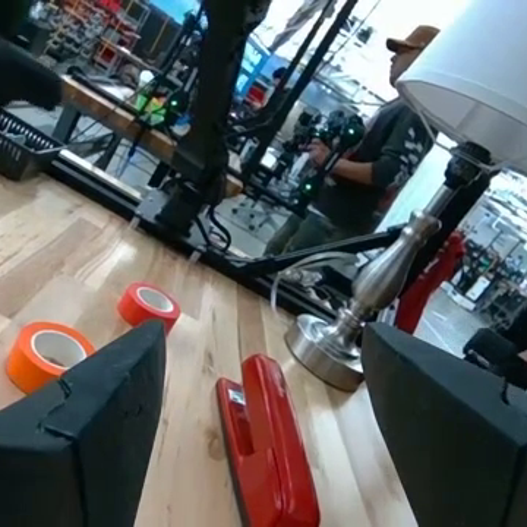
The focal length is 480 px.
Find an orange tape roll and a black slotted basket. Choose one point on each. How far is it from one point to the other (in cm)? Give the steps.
Orange tape roll: at (51, 346), depth: about 36.5 cm
Black slotted basket: at (3, 144), depth: about 62.2 cm
Offset in the image plane: about 27.3 cm
Depth offset = 62.2 - 36.5 = 25.7 cm
Straight-line distance = sqrt(offset in the image plane^2 + depth offset^2) = sqrt(27.3^2 + 25.7^2) = 37.5 cm
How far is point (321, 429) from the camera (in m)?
0.53
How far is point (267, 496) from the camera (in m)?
0.33
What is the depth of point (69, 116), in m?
1.67
